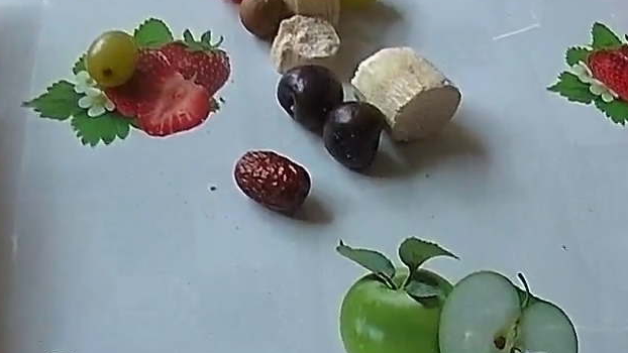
Query: Checking: how far is the fruit-print tablecloth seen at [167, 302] from my camera right now? Reply in plain English.
Result: Looks like 220 mm.
Query: real length of the pale cut sugarcane chunk? Reply in plain English.
Result: 45 mm, roughly.
Query: Where along the depth axis is the red date, counting from the camera? Reply in plain English.
Result: Its depth is about 236 mm.
